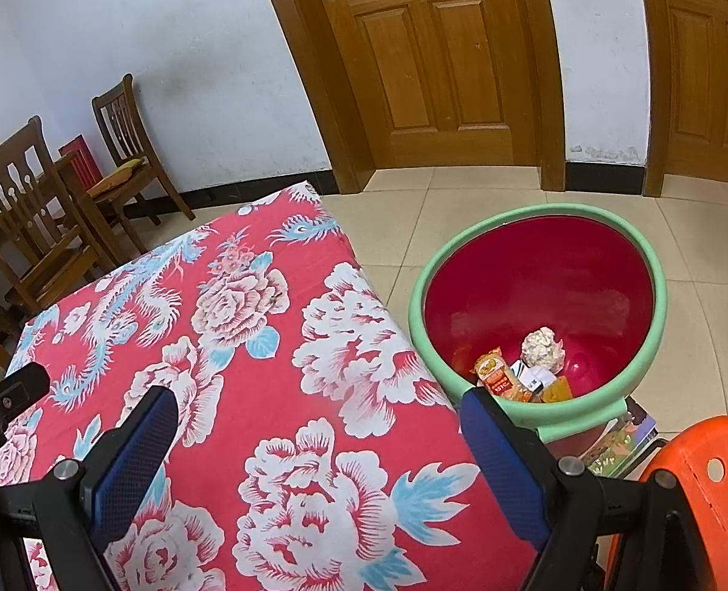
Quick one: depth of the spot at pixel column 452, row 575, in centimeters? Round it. It's roughly 16 cm from the lens.
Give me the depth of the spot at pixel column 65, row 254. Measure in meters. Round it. 1.02 m from the camera.
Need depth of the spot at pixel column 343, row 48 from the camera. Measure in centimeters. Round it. Close to 135 cm.
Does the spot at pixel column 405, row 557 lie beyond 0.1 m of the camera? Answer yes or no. Yes.
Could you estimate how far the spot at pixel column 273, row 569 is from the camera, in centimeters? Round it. 18 cm.
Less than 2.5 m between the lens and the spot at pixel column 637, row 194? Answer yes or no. Yes.
